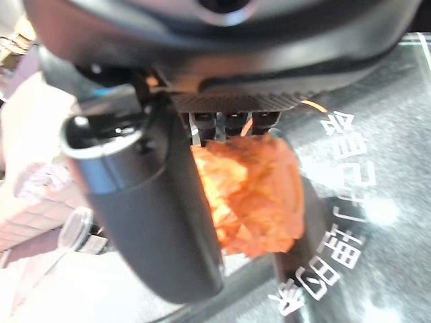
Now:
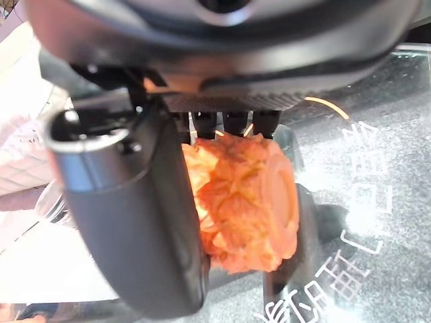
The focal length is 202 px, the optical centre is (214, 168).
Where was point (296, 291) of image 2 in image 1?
[303, 268]
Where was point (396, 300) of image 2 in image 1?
[392, 260]
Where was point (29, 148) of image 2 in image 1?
[44, 191]
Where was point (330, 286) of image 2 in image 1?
[332, 258]
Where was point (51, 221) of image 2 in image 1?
[76, 250]
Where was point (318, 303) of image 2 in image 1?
[324, 275]
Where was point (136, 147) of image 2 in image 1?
moved
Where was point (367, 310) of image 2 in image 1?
[369, 274]
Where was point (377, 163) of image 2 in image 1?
[356, 144]
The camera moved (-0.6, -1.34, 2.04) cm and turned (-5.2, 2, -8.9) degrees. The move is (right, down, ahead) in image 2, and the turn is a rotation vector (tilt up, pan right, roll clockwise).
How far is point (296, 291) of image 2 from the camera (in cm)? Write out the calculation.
Match in image 1: (303, 268)
Lens distortion: small
With the camera's turn undone = (303, 268) rotated by (5.2, -2, 8.9) degrees = (277, 256)
Shift in y = 256 - 291 = -35 px
Pixels from centre = 256 - 168 = 88 px
Depth = (focal length · move down - pixels from centre · move ahead) / shift = (202 · (-1.34) - 88 · 2.04) / (-35) = (-270.68 - 179.52) / (-35) = -450.2 / (-35) = 12.9 cm
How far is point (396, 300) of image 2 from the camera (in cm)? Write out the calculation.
Match in image 1: (392, 260)
Lens distortion: small
With the camera's turn undone = (392, 260) rotated by (5.2, -2, 8.9) degrees = (359, 260)
Shift in y = 260 - 300 = -40 px
Pixels from centre = 260 - 168 = 92 px
Depth = (focal length · move down - pixels from centre · move ahead) / shift = (202 · (-1.34) - 92 · 2.04) / (-40) = (-270.68 - 187.68) / (-40) = -458.36 / (-40) = 11.5 cm
